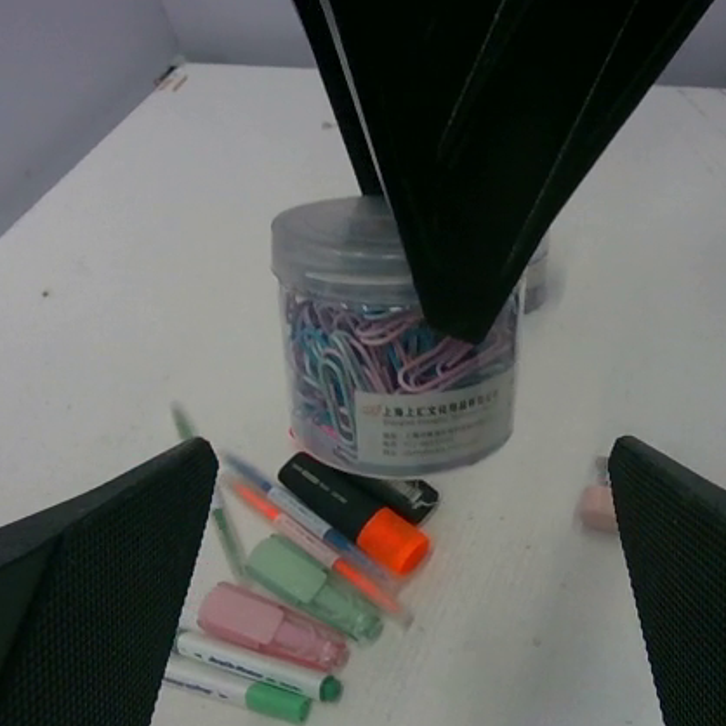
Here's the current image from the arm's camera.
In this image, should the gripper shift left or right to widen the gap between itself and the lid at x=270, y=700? right
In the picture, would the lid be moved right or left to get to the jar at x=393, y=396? right
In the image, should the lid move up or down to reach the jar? up
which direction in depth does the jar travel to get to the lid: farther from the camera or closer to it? farther
